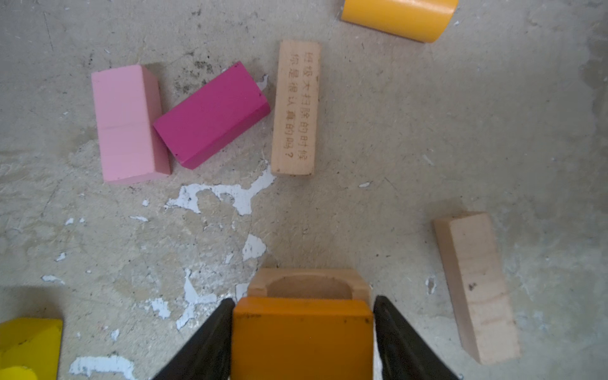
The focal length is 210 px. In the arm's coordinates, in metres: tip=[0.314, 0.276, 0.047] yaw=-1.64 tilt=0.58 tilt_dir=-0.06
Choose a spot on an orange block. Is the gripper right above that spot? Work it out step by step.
Orange block: pixel (296, 338)
Where the gripper would land: (301, 311)
Gap right in the image ~ -0.003 m
Gap up in the image ~ -0.005 m
Image right, in the arm's axes = (cos(yaw), sin(yaw)) = (cos(-1.64), sin(-1.64)) = (-0.069, -0.998)
Image up, in the arm's axes = (-sin(yaw), cos(yaw)) = (0.998, -0.069)
Move = gap right * image right + gap up * image up = -0.003 * (-0.069, -0.998) + (-0.005) * (0.998, -0.069) = (-0.005, 0.003) m
New position = tip + move = (0.314, 0.276) + (-0.005, 0.003) = (0.309, 0.279) m
Length of the move = sqrt((-0.005)**2 + 0.003**2) = 0.006 m
Lined up (within 0.02 m)? 0.006 < 0.02, so yes
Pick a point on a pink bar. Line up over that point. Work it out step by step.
Pink bar: pixel (222, 110)
Where the gripper would land: (301, 311)
Gap right in the image ~ -0.045 m
Gap up in the image ~ 0.095 m
Image right, in the arm's axes = (cos(yaw), sin(yaw)) = (cos(-1.64), sin(-1.64)) = (-0.069, -0.998)
Image up, in the arm's axes = (-sin(yaw), cos(yaw)) = (0.998, -0.069)
Move = gap right * image right + gap up * image up = -0.045 * (-0.069, -0.998) + 0.095 * (0.998, -0.069) = (0.098, 0.038) m
New position = tip + move = (0.314, 0.276) + (0.098, 0.038) = (0.412, 0.314) m
Length of the move = sqrt(0.098**2 + 0.038**2) = 0.105 m
Already lined up (within 0.02 m)? 0.105 >= 0.02, so no
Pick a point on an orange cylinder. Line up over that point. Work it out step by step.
Orange cylinder: pixel (416, 20)
Where the gripper would land: (301, 311)
Gap right in the image ~ 0.067 m
Gap up in the image ~ 0.146 m
Image right, in the arm's axes = (cos(yaw), sin(yaw)) = (cos(-1.64), sin(-1.64)) = (-0.069, -0.998)
Image up, in the arm's axes = (-sin(yaw), cos(yaw)) = (0.998, -0.069)
Move = gap right * image right + gap up * image up = 0.067 * (-0.069, -0.998) + 0.146 * (0.998, -0.069) = (0.141, -0.077) m
New position = tip + move = (0.314, 0.276) + (0.141, -0.077) = (0.455, 0.199) m
Length of the move = sqrt(0.141**2 + (-0.077)**2) = 0.161 m
Already lined up (within 0.02 m)? 0.161 >= 0.02, so no
